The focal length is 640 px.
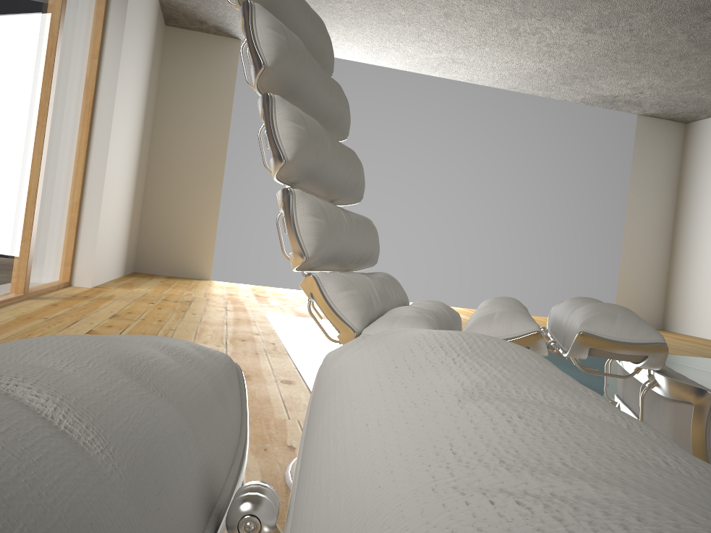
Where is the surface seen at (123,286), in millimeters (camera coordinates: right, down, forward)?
(-1685, 141, 4672)

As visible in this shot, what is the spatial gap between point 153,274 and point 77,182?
2290mm

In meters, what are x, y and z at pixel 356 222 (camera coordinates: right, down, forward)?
(0.00, -0.09, 1.29)

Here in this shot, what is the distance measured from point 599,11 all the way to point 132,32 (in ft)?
11.2

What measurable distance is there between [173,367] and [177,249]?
632cm

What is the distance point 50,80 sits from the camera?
10.5ft

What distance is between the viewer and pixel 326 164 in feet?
3.84

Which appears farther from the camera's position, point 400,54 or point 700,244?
point 700,244

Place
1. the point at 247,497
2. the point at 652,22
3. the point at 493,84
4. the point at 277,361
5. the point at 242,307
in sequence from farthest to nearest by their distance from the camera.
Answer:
the point at 493,84, the point at 652,22, the point at 242,307, the point at 277,361, the point at 247,497

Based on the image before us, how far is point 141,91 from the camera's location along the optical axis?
528 cm

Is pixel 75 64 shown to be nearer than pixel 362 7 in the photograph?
Yes

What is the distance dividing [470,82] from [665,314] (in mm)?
3558

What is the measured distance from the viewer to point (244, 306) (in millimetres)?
4284

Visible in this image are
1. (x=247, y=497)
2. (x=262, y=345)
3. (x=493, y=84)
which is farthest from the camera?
(x=493, y=84)

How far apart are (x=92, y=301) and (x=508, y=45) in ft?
13.5

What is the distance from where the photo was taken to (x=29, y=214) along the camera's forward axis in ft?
10.5

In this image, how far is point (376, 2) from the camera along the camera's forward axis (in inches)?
199

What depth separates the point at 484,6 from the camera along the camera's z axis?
4.85 metres

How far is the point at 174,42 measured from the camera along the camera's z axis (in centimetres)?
628

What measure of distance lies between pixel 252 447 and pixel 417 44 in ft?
17.1

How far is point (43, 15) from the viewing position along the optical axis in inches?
118

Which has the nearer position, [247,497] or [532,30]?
[247,497]

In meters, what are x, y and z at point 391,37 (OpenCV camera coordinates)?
(0.33, -2.10, 5.80)
